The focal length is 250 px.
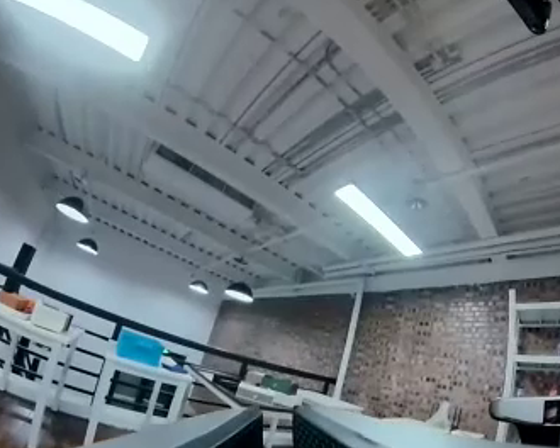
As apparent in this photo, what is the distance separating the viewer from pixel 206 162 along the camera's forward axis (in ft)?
8.606

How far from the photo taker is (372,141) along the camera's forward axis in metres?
2.198

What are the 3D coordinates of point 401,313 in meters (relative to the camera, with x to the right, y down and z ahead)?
(1.623, 1.137, 3.079)

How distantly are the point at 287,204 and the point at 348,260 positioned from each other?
1295mm

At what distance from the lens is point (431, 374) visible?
2.310 meters

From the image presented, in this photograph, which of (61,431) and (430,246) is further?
(430,246)

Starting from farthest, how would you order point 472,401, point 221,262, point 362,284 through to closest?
1. point 221,262
2. point 362,284
3. point 472,401

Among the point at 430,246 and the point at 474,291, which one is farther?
the point at 430,246

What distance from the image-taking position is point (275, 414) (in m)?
1.321

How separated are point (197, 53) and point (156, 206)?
2.731 m

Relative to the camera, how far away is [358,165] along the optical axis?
2.494m

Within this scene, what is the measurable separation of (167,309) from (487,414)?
17.629 feet

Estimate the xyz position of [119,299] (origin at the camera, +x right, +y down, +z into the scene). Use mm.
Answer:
(-3159, 1378, 4409)

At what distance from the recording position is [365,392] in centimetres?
278.6

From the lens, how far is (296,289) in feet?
16.481

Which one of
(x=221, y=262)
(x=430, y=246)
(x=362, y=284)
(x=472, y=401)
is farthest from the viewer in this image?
(x=221, y=262)

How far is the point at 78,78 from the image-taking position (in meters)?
2.048

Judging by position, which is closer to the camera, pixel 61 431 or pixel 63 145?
pixel 61 431

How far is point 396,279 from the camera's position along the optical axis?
341.6cm

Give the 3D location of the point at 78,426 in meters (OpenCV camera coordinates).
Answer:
(-1.594, 1.491, 1.290)

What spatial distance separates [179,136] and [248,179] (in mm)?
844

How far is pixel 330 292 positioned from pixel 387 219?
8.471 ft

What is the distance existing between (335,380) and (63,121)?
528.8cm
